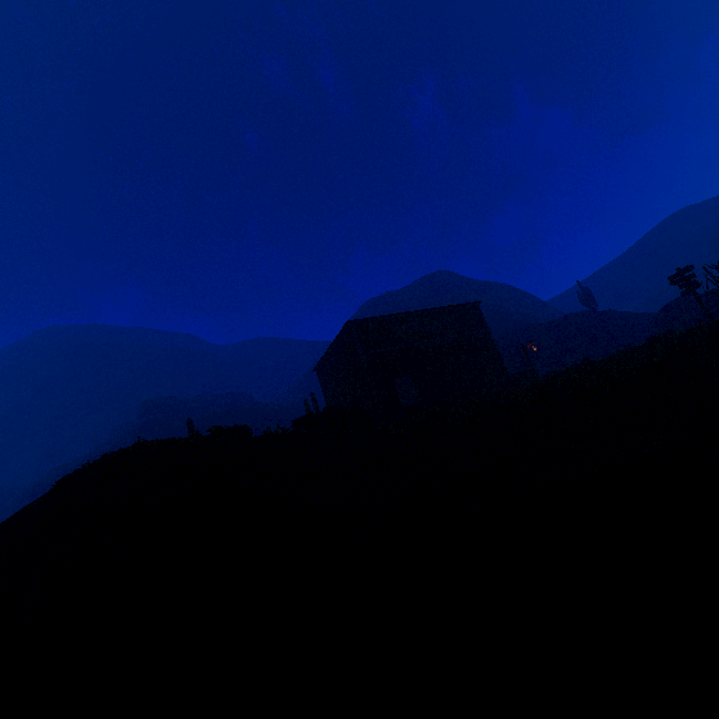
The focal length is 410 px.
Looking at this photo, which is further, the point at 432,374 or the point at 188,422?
the point at 188,422

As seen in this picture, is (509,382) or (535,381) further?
(509,382)

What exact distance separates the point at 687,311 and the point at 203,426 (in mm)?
50889

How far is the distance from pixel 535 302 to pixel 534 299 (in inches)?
54.3

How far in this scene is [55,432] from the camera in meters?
78.0

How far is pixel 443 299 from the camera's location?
65.2 metres

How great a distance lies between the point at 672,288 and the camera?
218ft

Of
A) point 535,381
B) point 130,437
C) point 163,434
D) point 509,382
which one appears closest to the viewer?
point 535,381

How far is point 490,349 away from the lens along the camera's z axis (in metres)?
27.6

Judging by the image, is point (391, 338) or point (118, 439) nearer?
point (391, 338)

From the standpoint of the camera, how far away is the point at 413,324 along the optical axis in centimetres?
2612

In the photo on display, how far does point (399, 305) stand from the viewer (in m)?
71.1

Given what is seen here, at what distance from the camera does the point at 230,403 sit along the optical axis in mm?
66842

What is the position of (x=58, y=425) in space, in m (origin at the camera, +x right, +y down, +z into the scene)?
(-56.62, 12.26, 79.43)

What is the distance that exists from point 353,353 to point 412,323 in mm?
4383

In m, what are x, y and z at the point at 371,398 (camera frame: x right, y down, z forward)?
(0.69, 2.20, 23.80)

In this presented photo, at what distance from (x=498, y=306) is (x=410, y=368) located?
39839 mm

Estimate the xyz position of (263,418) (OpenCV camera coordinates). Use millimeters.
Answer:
(-12088, 7394, 52477)

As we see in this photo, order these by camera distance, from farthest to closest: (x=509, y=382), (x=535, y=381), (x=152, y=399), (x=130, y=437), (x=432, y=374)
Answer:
1. (x=152, y=399)
2. (x=130, y=437)
3. (x=509, y=382)
4. (x=432, y=374)
5. (x=535, y=381)

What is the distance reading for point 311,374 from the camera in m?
76.1

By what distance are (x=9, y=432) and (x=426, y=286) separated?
82458 millimetres

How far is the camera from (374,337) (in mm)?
24747

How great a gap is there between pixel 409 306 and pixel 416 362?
4385cm
